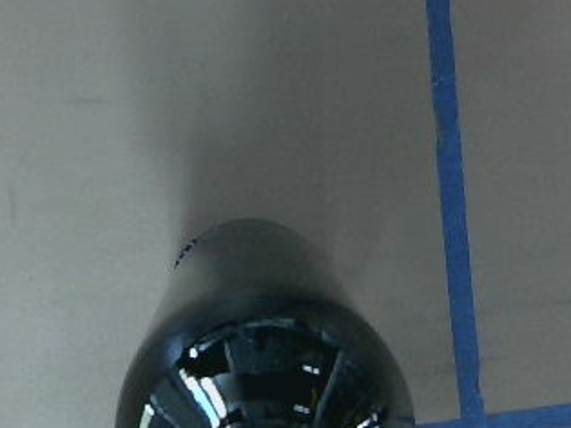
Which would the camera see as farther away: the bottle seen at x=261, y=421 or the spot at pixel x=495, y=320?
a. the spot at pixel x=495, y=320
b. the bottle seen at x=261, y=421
a
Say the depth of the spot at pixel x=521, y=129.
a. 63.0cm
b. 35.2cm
b
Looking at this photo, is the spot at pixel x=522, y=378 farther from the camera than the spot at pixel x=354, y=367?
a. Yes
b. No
a
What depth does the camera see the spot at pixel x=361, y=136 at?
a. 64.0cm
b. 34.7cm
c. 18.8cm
b
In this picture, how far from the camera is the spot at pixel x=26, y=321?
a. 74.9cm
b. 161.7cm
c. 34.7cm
c
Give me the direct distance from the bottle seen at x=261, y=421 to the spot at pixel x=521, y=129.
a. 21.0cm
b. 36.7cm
a
